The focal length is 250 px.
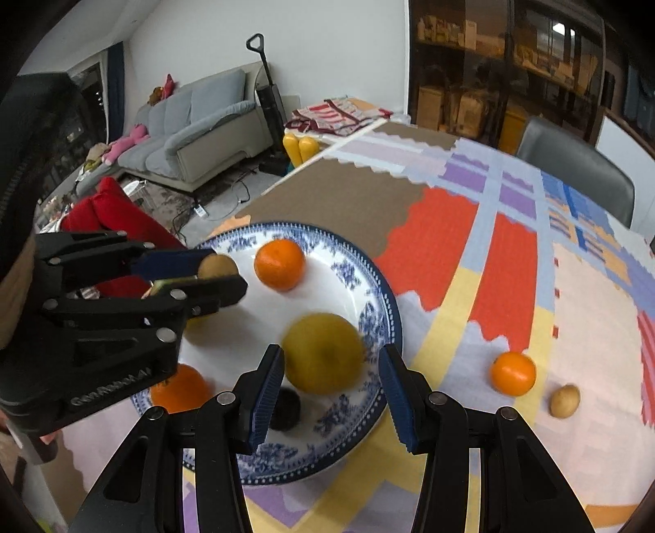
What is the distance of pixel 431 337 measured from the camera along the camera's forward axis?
16.8 centimetres

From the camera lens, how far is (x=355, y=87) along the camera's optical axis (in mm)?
1200

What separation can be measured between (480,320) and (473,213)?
0.468ft

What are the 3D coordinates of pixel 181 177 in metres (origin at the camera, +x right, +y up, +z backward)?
(-1.007, 0.703, -1.368)

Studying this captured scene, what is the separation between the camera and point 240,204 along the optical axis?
1.565 metres

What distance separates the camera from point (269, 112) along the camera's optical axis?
4.674ft

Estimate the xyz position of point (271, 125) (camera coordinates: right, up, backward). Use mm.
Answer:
(-428, 1124, -1515)

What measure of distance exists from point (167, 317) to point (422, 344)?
15.6cm

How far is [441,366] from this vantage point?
0.154 metres

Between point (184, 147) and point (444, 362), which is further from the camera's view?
point (184, 147)

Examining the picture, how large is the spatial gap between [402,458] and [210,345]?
0.506 feet

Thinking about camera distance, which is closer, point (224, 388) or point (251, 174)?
point (224, 388)

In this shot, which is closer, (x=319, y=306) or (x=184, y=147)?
(x=319, y=306)

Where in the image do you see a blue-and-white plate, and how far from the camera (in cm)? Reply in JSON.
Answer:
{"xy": [381, 304], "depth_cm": 17.5}

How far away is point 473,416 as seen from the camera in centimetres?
6.5

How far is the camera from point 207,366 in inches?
6.32

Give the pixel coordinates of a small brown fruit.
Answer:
(565,401)

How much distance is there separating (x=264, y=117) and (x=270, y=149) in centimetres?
42.8

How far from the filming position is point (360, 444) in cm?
12.9

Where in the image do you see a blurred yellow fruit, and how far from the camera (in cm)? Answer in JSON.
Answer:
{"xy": [324, 353], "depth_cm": 12.3}
